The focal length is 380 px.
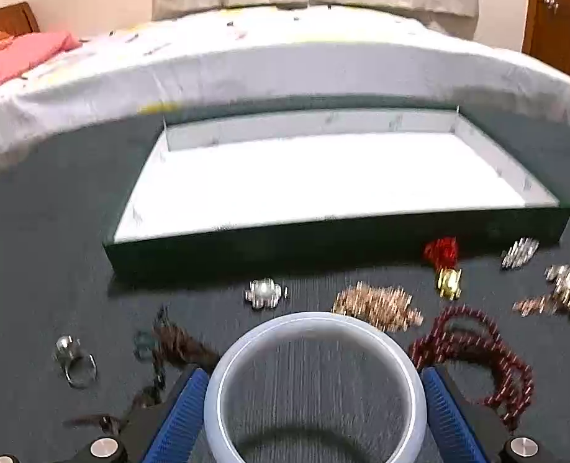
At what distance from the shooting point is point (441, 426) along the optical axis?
0.09m

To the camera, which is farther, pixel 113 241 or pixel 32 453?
pixel 113 241

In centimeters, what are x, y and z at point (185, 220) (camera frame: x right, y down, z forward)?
(-7.6, -1.0, 28.7)

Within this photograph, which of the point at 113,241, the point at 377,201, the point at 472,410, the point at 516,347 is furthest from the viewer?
the point at 377,201

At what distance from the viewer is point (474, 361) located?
17.1 centimetres

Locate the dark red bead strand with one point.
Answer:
(478, 365)

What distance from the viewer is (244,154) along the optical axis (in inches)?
14.73

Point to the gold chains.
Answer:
(379,306)

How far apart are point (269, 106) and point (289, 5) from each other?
1.49m

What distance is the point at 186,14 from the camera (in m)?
1.72

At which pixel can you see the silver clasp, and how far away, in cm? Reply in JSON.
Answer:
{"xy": [265, 295], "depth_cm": 21.3}

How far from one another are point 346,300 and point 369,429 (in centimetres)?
7.5

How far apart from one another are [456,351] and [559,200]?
170mm

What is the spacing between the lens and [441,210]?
0.22 m

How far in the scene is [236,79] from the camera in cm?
60.7

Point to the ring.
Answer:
(74, 362)

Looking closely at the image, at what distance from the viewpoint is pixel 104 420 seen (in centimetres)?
15.6

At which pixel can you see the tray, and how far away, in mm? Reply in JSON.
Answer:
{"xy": [335, 241], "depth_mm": 227}

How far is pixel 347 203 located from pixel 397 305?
0.357ft

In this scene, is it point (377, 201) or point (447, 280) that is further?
point (377, 201)

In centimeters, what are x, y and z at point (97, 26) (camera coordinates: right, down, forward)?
(-107.1, -118.2, 176.5)

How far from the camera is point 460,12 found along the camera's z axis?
5.447ft
